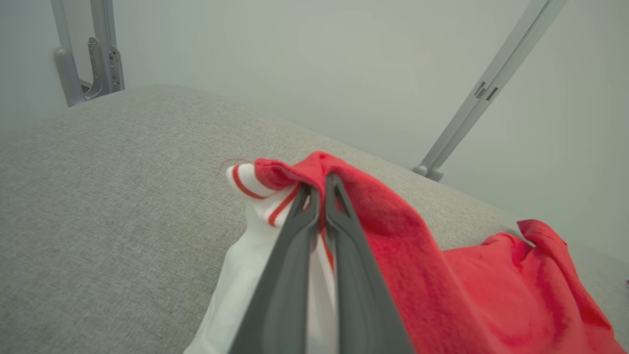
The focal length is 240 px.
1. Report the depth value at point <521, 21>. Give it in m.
~0.476 m
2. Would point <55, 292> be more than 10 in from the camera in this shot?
no
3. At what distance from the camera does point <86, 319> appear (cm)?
~12.4 cm
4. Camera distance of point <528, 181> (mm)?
~671 mm
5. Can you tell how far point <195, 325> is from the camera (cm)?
~13.8 cm
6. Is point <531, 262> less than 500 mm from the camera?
yes
